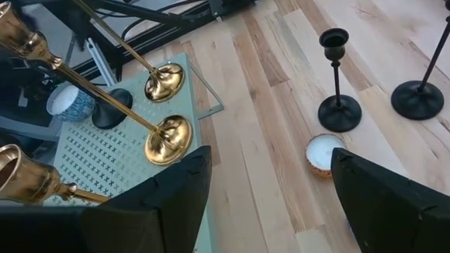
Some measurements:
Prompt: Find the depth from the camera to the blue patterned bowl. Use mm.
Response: 371 millimetres

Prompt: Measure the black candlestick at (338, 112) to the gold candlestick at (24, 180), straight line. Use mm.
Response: 379 millimetres

